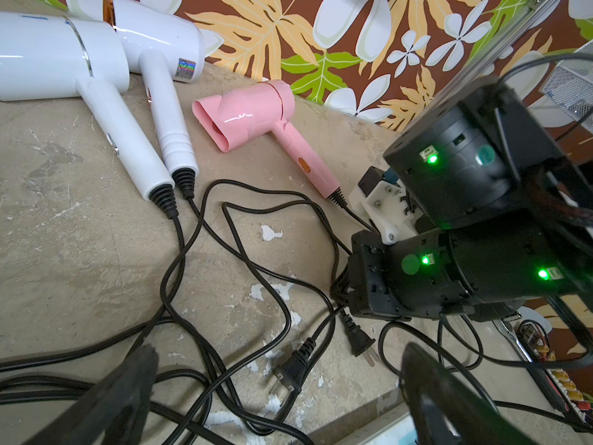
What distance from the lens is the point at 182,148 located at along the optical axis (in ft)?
0.860

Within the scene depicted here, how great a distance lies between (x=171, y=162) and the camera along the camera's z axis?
254 mm

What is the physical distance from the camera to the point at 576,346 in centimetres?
53.2

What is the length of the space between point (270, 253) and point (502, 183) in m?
0.217

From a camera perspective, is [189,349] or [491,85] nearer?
[491,85]

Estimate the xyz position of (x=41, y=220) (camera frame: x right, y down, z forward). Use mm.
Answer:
(-210, -2, 192)

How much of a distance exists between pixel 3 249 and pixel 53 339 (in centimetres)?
7.5

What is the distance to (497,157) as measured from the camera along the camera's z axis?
0.448 feet

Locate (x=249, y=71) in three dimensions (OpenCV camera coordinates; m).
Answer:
(-0.100, -0.299, 0.517)

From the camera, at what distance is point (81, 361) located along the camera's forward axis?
16.5 cm

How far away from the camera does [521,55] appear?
616mm

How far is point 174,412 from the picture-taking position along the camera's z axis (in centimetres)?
17.4

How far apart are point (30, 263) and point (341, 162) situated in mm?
451

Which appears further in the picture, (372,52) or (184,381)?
(372,52)

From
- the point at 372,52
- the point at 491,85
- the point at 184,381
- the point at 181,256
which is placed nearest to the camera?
the point at 491,85

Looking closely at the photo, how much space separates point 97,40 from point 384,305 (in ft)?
1.183

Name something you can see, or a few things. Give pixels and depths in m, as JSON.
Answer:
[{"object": "loose plug", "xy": [291, 375], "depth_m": 0.220}]

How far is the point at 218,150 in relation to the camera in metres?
0.336
